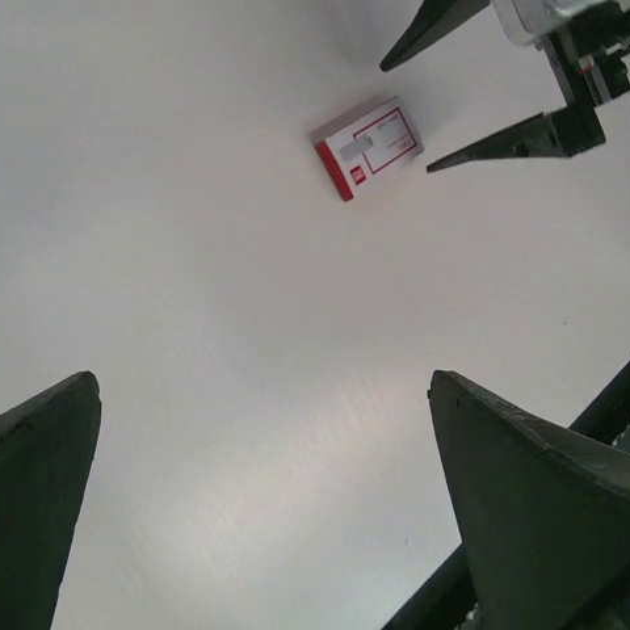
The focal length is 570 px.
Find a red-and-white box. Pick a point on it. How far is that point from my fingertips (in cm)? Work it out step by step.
Where the fingertips would meet: at (264, 386), depth ~ 14.9 cm
Red-and-white box: at (366, 143), depth ~ 33.8 cm
Ahead = object depth - fingertip depth = 33.8 - 14.9 = 18.9 cm
Right of the fingertips ~ 5.9 cm
Down from the fingertips ~ -12.3 cm
Total distance = sqrt(ahead**2 + right**2 + down**2) = sqrt(18.9**2 + 5.9**2 + (-12.3)**2) = 23.3 cm
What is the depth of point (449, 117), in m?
0.388
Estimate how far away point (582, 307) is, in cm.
44.6
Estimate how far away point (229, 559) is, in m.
0.294
